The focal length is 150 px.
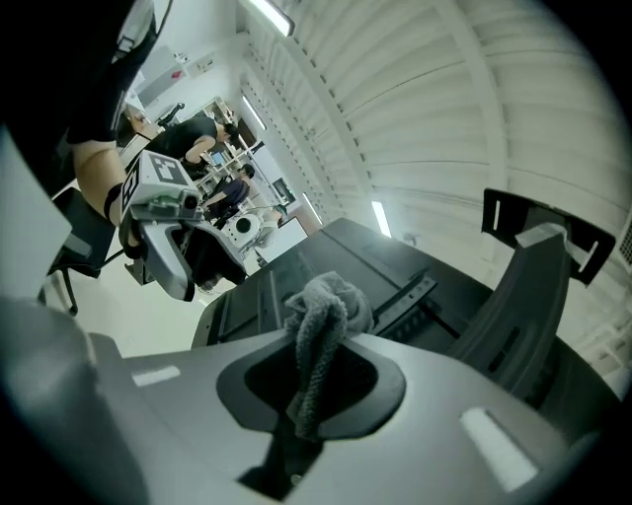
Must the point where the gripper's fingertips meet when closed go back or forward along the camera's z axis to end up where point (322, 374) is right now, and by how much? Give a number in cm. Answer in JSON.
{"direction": "back", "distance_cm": 3.0}

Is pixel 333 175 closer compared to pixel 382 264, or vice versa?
pixel 382 264

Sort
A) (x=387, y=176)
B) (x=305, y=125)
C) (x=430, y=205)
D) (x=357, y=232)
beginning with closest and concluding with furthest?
(x=357, y=232) < (x=430, y=205) < (x=387, y=176) < (x=305, y=125)

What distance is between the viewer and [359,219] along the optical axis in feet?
10.675

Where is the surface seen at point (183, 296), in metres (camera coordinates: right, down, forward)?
(-0.105, 0.034, 0.092)

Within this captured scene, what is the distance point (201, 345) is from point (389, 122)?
2104mm

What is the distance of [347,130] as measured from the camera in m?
1.695

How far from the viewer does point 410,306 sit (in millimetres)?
180

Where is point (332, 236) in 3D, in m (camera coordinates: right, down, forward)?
(0.054, -0.060, 0.518)

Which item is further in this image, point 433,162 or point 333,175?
point 333,175

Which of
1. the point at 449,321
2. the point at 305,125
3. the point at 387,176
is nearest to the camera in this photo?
the point at 449,321

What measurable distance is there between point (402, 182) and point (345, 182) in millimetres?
1438

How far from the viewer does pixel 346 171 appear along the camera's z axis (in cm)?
249.1

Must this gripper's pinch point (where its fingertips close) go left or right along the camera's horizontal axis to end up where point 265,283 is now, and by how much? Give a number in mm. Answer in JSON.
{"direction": "left", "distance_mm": 165}

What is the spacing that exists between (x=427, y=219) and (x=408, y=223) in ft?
1.233

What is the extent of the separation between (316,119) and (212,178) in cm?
373.9

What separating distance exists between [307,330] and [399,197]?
86.25 inches

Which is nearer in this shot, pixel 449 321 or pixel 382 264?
pixel 449 321

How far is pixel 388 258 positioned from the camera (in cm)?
32.0

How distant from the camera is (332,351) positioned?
0.078 m

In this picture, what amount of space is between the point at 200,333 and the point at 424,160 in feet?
6.501

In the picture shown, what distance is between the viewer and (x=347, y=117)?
1.556 meters

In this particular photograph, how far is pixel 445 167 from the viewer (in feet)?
3.184

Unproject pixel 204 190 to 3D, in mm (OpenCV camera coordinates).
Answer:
(-3566, -1999, 3905)

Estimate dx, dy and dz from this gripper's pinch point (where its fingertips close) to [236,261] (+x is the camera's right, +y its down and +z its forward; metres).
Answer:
(-0.087, -0.043, 0.055)

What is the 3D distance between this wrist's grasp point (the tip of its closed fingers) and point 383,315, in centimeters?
13.4

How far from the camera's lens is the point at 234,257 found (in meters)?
0.162
